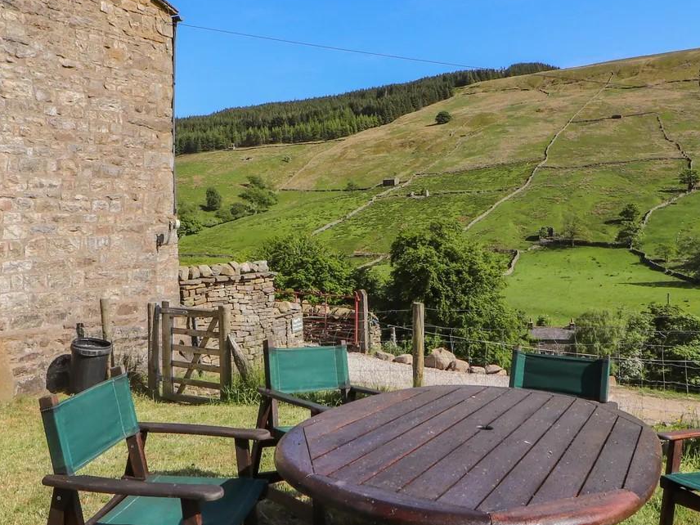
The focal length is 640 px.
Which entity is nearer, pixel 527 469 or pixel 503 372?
pixel 527 469

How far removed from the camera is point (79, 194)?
26.4ft

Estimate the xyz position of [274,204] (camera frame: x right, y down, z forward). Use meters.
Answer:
(-7.26, -5.58, 61.90)

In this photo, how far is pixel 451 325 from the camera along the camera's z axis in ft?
77.5

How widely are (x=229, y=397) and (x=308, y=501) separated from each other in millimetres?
3555

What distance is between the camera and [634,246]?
134ft

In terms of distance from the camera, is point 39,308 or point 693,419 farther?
point 39,308

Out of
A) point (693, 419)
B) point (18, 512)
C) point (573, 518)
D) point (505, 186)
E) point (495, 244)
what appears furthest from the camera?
point (505, 186)

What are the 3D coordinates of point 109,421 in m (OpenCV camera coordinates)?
(-1.06, 0.71, 2.85)

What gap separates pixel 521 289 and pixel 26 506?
32197 mm

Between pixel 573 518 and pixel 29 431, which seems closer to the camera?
pixel 573 518

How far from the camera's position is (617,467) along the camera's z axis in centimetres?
227

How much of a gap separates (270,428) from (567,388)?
1.87 meters

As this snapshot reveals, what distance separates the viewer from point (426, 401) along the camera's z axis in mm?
3277

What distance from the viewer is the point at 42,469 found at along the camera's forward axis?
182 inches

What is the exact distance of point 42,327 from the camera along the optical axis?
7.66 meters

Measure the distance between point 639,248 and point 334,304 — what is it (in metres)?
28.6

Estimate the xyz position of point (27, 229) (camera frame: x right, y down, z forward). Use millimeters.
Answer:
(-3758, -385, 7513)

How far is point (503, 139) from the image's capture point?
7165cm

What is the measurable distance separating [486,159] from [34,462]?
210ft

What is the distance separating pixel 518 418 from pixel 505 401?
35cm

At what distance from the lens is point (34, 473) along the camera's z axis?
179 inches

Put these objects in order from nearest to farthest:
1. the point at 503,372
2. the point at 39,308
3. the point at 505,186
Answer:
the point at 39,308 < the point at 503,372 < the point at 505,186
